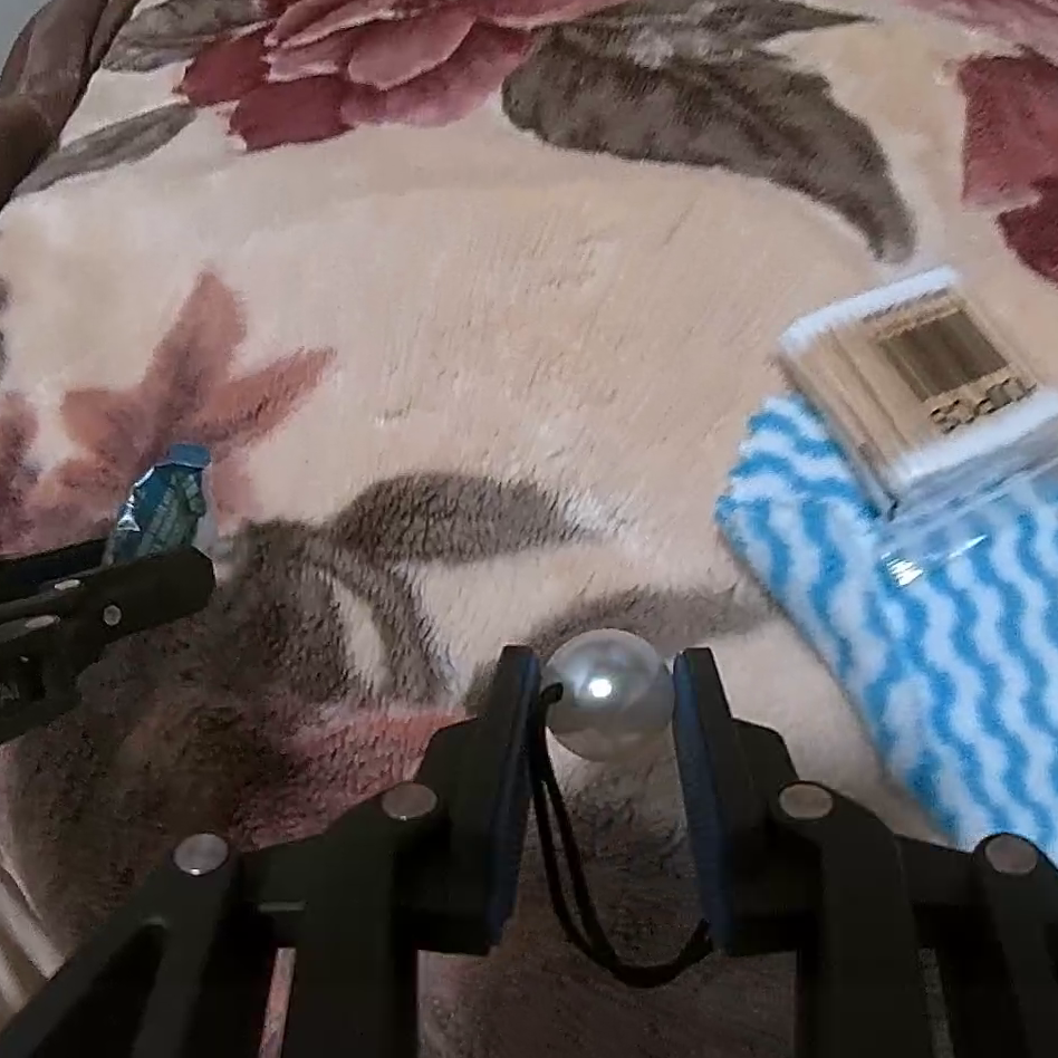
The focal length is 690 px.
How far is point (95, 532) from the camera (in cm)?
24.2
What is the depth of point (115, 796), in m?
0.184
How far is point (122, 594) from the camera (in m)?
0.138
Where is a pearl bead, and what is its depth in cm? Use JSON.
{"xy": [611, 712], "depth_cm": 11.2}
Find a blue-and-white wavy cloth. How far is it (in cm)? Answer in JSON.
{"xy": [1039, 686], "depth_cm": 15.4}
